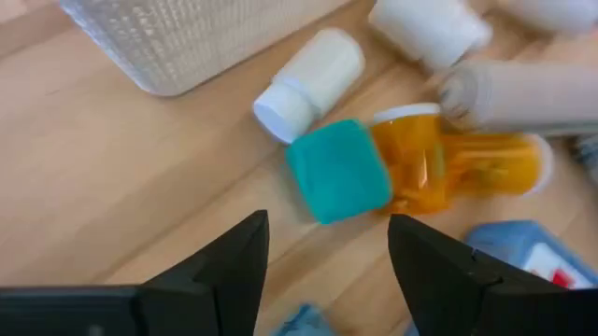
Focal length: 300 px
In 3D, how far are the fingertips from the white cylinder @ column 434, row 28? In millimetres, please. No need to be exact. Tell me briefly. About 184 mm straight-line.
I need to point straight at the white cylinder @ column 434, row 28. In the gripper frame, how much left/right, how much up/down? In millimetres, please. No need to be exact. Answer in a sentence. Move the gripper 86 mm to the right and 79 mm up.
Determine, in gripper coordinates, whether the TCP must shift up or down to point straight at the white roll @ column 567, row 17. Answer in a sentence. In the gripper's own frame, pointing straight at the white roll @ column 567, row 17 requires the gripper to move up.
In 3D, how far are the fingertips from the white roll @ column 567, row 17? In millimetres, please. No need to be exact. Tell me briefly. About 296 mm straight-line.
